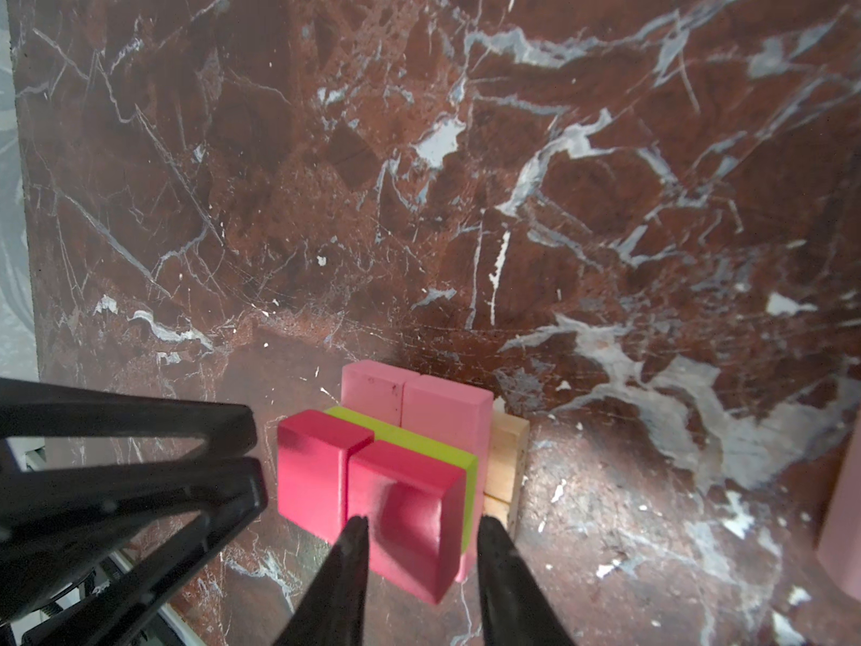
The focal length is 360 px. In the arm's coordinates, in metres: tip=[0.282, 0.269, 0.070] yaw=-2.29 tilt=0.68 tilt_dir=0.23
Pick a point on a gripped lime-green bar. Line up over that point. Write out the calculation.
Gripped lime-green bar: pixel (397, 436)
Where the gripper would land: (414, 533)
Error right in the image ≈ -0.021 m
Error up in the image ≈ 0.013 m
Image right, in the arm's axes = (cos(yaw), sin(yaw)) = (cos(-2.29), sin(-2.29)) = (-0.659, -0.752)
Image up, in the arm's axes = (-sin(yaw), cos(yaw)) = (0.752, -0.659)
Move = error right * image right + error up * image up = -0.021 * (-0.659, -0.752) + 0.013 * (0.752, -0.659) = (0.024, 0.007) m
Target = tip + move = (0.282, 0.269) + (0.024, 0.007) = (0.306, 0.276) m
Length of the move = sqrt(0.024^2 + 0.007^2) = 0.025 m
Lined up before moving (within 0.02 m)? 0.025 >= 0.02, so no
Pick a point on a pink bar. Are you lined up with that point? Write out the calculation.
Pink bar: pixel (372, 382)
Where the gripper would land: (414, 533)
Error right in the image ≈ -0.037 m
Error up in the image ≈ 0.027 m
Image right, in the arm's axes = (cos(yaw), sin(yaw)) = (cos(-2.29), sin(-2.29)) = (-0.659, -0.752)
Image up, in the arm's axes = (-sin(yaw), cos(yaw)) = (0.752, -0.659)
Move = error right * image right + error up * image up = -0.037 * (-0.659, -0.752) + 0.027 * (0.752, -0.659) = (0.045, 0.010) m
Target = tip + move = (0.282, 0.269) + (0.045, 0.010) = (0.327, 0.279) m
Length of the move = sqrt(0.045^2 + 0.010^2) = 0.046 m
Lined up (within 0.02 m)? 0.046 >= 0.02, so no
